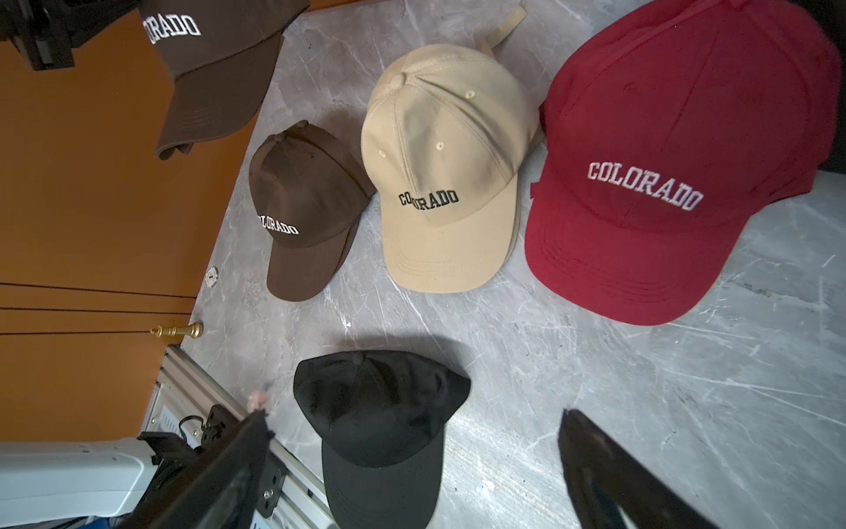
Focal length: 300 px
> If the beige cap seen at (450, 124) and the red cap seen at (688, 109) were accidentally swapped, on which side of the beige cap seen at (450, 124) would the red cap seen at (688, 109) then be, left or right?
left
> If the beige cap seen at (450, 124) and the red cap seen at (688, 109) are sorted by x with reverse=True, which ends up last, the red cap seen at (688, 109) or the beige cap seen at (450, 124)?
the beige cap
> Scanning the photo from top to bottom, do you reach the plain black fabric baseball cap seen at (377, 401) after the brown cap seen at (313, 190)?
yes
